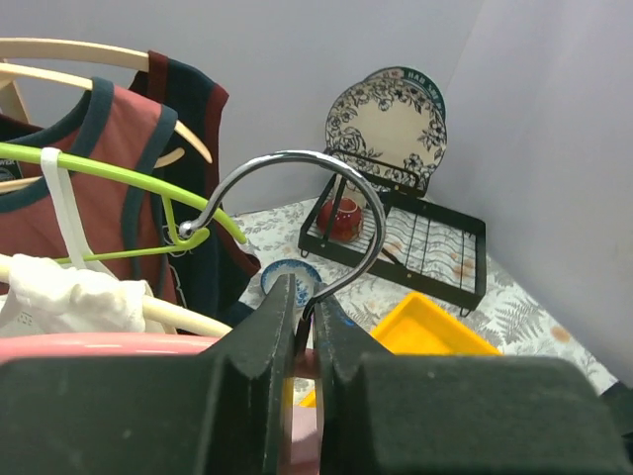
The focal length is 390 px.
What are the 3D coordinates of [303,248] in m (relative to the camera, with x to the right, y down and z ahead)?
(-0.012, 0.017, 0.857)

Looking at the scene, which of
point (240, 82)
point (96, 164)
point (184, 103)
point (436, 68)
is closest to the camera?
point (96, 164)

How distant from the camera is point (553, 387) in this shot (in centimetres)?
3.2

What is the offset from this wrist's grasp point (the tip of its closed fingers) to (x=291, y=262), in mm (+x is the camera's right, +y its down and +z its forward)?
(-34, 26, 644)

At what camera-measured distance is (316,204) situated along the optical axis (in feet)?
3.016

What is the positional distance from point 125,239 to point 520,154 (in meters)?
0.832

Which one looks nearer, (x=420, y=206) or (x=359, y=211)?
(x=359, y=211)

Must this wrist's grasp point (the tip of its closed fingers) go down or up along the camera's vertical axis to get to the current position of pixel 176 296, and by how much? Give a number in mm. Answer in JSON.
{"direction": "down", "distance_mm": 57}

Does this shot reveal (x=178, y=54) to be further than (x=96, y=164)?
Yes

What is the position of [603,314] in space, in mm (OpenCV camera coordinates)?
(610, 151, 792)

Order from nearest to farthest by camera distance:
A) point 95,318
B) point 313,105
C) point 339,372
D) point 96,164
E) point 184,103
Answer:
point 339,372 → point 95,318 → point 96,164 → point 184,103 → point 313,105

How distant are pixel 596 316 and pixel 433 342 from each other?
368 mm

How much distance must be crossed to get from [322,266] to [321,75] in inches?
16.04

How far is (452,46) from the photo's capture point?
90.7 centimetres

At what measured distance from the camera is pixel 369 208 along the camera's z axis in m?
1.014

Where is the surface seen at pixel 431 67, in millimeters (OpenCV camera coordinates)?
(297, -418, 930)

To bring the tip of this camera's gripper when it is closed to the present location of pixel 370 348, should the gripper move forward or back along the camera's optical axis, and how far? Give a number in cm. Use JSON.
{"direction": "back", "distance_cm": 6.7}

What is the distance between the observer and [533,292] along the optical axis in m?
0.925

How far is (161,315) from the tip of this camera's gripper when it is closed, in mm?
92

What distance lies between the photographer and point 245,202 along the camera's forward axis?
940 millimetres

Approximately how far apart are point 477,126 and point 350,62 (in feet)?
1.191

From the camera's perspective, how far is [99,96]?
1.039 ft

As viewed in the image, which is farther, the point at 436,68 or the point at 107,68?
the point at 436,68

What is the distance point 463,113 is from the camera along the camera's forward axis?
0.977 metres

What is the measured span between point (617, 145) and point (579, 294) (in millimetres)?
318

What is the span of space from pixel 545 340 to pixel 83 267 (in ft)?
2.851

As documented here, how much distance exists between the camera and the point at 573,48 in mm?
714
